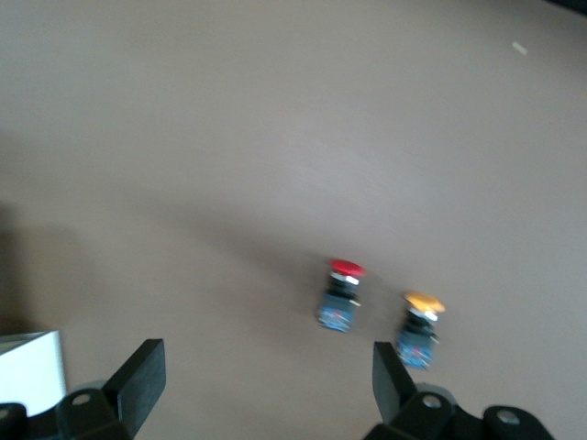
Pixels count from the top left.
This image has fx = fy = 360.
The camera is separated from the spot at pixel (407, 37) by 40.8cm.
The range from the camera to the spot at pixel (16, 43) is 44.1cm.
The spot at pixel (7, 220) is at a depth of 45.6cm.
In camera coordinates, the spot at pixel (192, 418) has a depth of 45.6cm.
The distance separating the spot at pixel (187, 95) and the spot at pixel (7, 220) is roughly 28.7cm.
